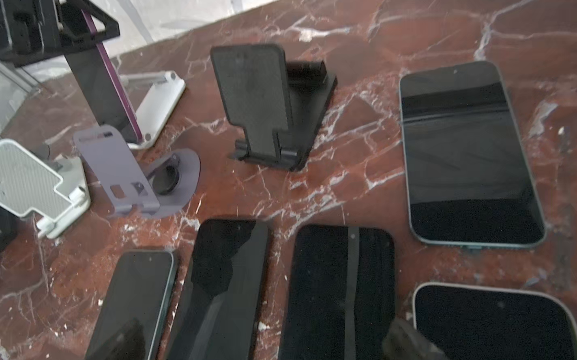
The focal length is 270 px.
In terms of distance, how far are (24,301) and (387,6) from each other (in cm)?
52.1

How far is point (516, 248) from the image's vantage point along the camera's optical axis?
0.599 ft

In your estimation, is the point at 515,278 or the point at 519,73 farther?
the point at 519,73

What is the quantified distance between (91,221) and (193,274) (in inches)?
6.94

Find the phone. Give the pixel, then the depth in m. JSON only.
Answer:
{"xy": [102, 95], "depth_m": 0.295}

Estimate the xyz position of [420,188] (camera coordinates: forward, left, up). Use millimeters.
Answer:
(210, -94, -5)

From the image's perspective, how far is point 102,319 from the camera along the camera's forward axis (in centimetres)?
23.4

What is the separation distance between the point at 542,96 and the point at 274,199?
8.51 inches

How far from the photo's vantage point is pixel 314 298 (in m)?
0.193

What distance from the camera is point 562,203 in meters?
0.188

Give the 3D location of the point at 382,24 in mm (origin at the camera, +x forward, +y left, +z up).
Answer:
(314, -103, 162)

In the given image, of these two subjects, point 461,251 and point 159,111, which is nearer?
point 461,251

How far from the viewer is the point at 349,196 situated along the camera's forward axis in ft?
0.754

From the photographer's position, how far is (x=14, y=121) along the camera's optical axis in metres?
0.529

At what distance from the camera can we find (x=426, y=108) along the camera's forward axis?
0.237m

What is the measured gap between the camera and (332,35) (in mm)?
333

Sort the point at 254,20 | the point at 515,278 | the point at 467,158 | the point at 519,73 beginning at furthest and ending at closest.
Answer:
the point at 254,20
the point at 519,73
the point at 467,158
the point at 515,278

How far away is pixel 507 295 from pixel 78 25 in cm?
38.6
